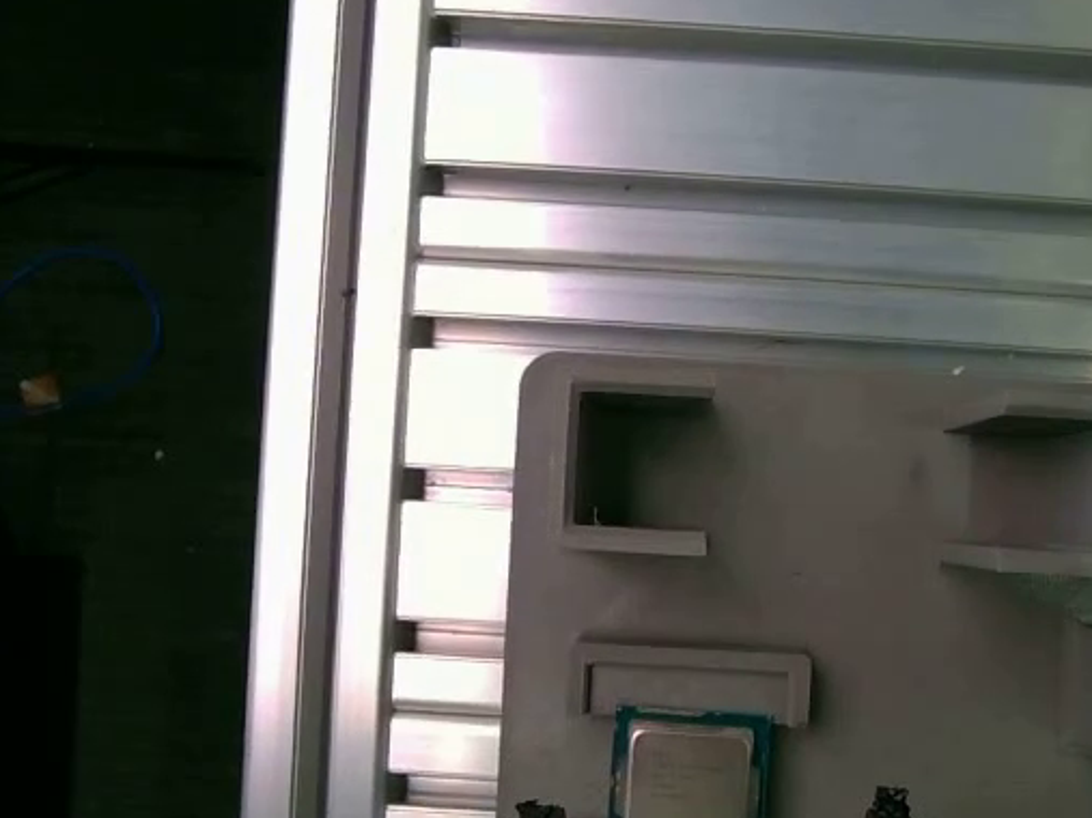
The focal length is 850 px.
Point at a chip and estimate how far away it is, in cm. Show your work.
Position in the image: (690, 771)
Edge pixels: (613, 780), (763, 791)
Size in the image = √((763 - 613)² + (791 - 780)²) = 150 px
Actual size ≈ 3.6 cm
Distance from the camera = focal length · actual size / size in the image = 850 · 3.6 / 150 = 20.4 cm
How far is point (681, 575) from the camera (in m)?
0.216
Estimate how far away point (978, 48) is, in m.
0.223
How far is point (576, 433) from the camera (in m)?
0.177
